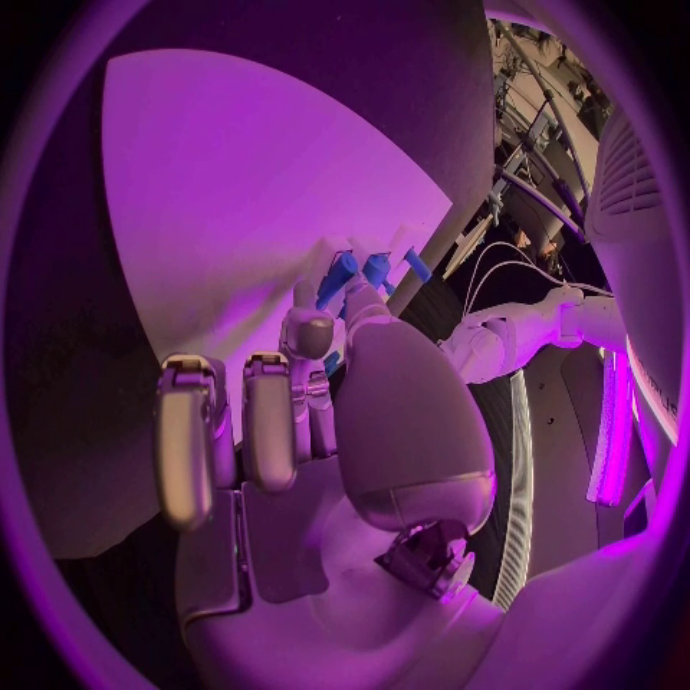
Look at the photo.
Where along the depth axis is the surface at (485, 213), counting from the camera? Reply in plain English.
=> The camera is 108.8 cm from the surface at (485, 213).
For the surface at (380, 260) and the surface at (430, 325), whose distance to the camera is larger? Reply in plain English.
=> The surface at (430, 325), I'd say.
The surface at (365, 204) — depth? Reply in plain English.
=> Its depth is about 13.1 cm.
Tell me how far into the scene the surface at (440, 145) sits, measured from the camera. Reply in plain English.
=> Around 13.5 cm.
Please tell me the depth of the surface at (282, 292) as seen from the camera. Reply in plain English.
=> About 13.3 cm.
